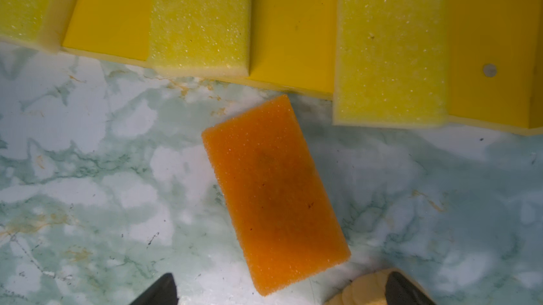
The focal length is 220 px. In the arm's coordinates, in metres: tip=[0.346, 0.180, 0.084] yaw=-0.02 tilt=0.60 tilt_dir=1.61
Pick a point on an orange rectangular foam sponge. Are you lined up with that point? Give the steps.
Orange rectangular foam sponge: pixel (283, 219)
Going straight down, the gripper lands at: (278, 252)
Gap right in the picture ≈ 0.004 m
Gap up in the picture ≈ 0.021 m
Picture right, in the arm's axes = (cos(yaw), sin(yaw)) = (cos(-0.02), sin(-0.02)) = (1.000, -0.020)
Picture up, in the arm's axes = (-sin(yaw), cos(yaw)) = (0.020, 1.000)
Move = gap right × picture right + gap up × picture up = 0.004 × (1.000, -0.020) + 0.021 × (0.020, 1.000) = (0.004, 0.021) m
Target = tip + move = (0.346, 0.180) + (0.004, 0.021) = (0.350, 0.201) m
Distance to move = √(0.004² + 0.021²) = 0.021 m
Lined up (within 0.02 m)? 0.021 ≥ 0.02, so no
